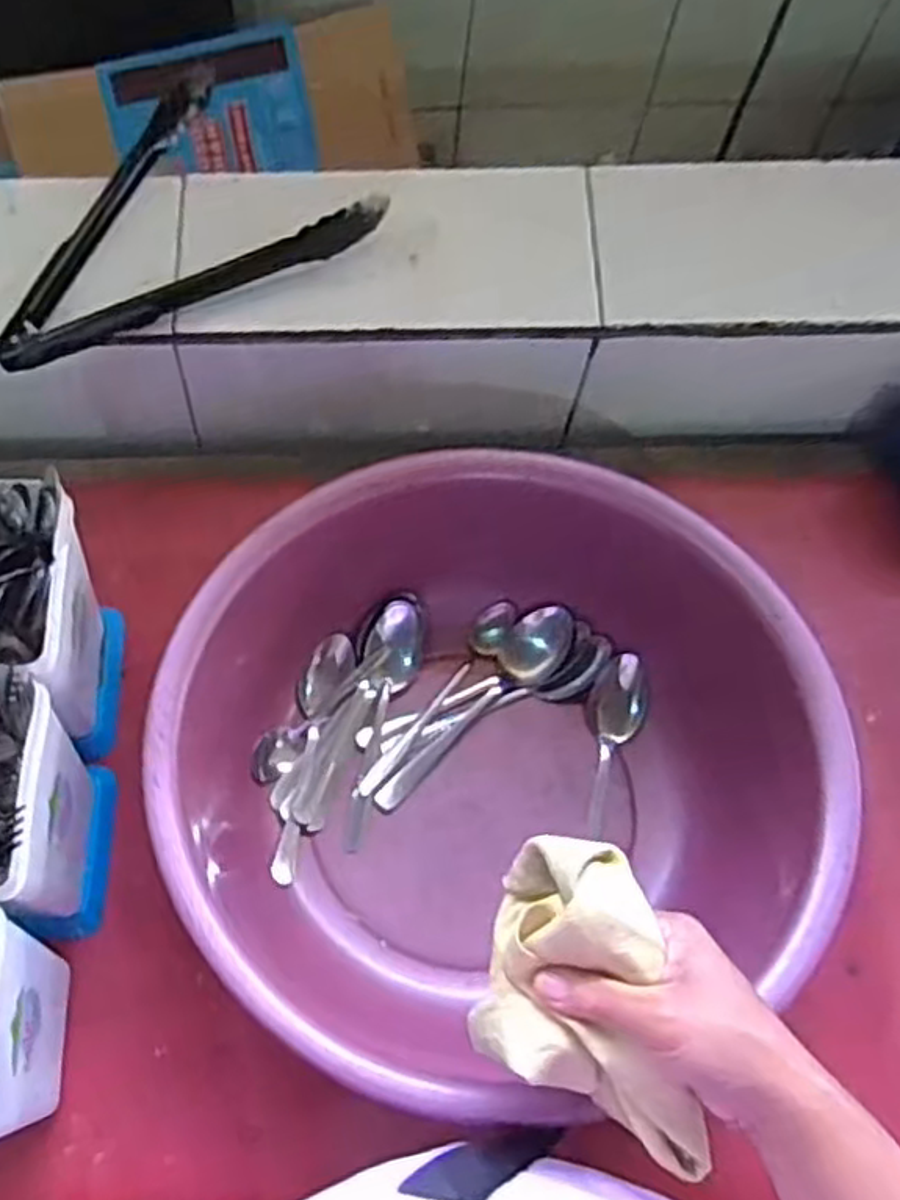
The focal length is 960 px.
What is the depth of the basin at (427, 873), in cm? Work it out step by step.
Endpoints: (141, 788), (863, 788)
Physical span ≈ 45.7 cm
Span in the image = 863 − 141 = 722 px
Distance = focal length × physical span ÷ span in the image = 960 × 45.7 ÷ 722 = 60.8 cm
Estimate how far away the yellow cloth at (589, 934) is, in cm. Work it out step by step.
Endpoints: (601, 842), (678, 1179)
Physical span ≈ 15.3 cm
Span in the image = √((678 − 601)² + (1179 − 842)²) = 346 px
Distance = focal length × physical span ÷ span in the image = 960 × 15.3 ÷ 346 = 42.5 cm
